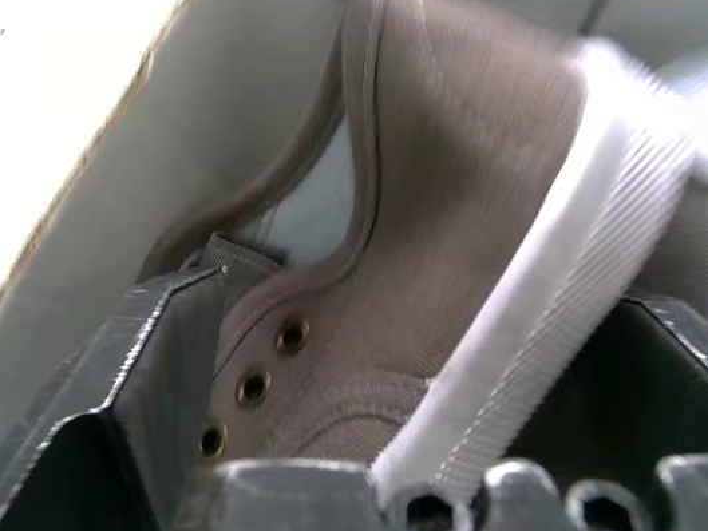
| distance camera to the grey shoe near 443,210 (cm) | 9.1 |
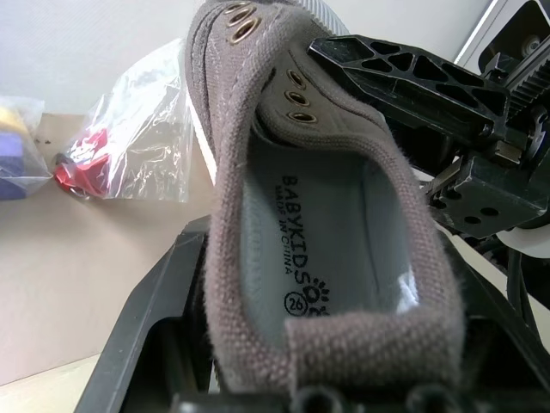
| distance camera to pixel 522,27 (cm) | 14.0 |
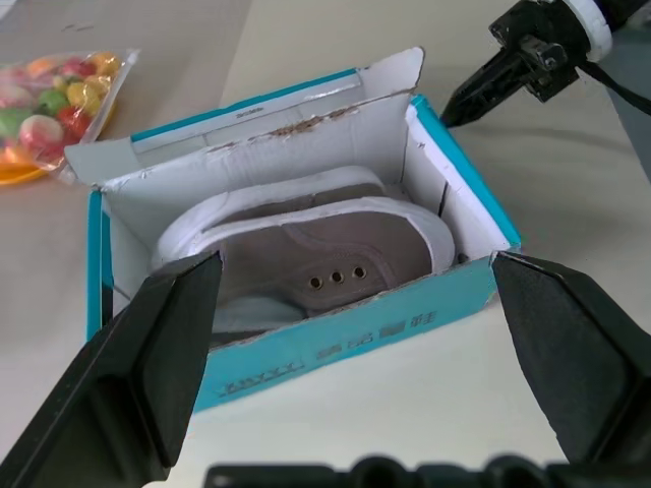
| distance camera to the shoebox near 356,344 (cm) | 21.9 |
